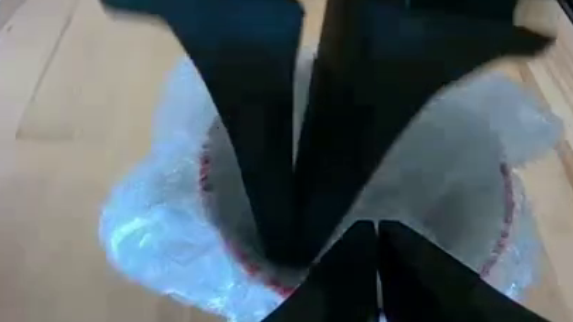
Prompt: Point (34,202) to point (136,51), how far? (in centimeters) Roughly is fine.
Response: Around 10 cm.

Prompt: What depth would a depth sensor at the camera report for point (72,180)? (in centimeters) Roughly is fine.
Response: Around 22 cm.

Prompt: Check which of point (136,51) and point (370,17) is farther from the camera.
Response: Point (136,51).

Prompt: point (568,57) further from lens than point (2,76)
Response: Yes.

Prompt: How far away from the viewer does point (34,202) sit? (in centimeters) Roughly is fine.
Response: Around 21 cm.

